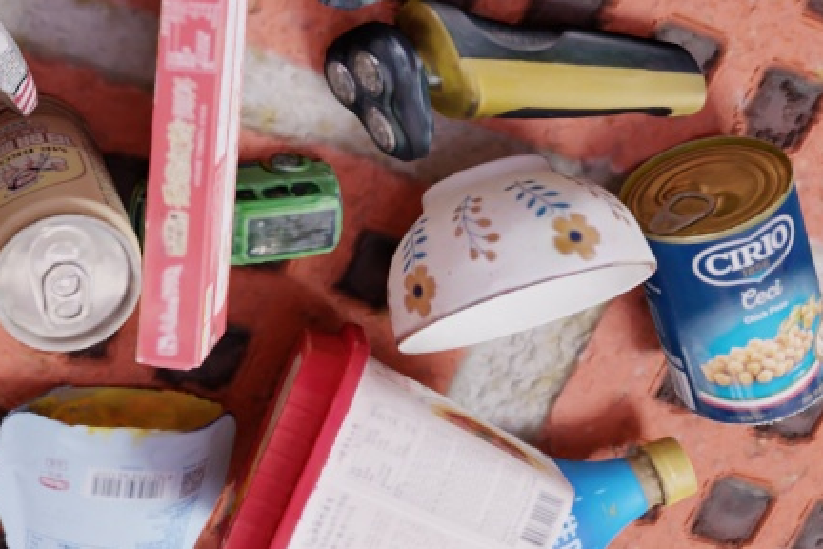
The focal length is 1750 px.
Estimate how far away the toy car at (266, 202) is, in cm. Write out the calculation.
Edges: (136, 231), (340, 194)
Actual span ~ 8.7 cm
Apparent span = sqrt((340 - 136)**2 + (231 - 194)**2) = 207 px
Depth = focal length * actual span / apparent span = 1750 * 8.7 / 207 = 73.6 cm
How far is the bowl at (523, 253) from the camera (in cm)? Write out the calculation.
Edges: (388, 309), (639, 224)
Actual span ~ 11.2 cm
Apparent span = sqrt((639 - 388)**2 + (309 - 224)**2) = 265 px
Depth = focal length * actual span / apparent span = 1750 * 11.2 / 265 = 74.0 cm
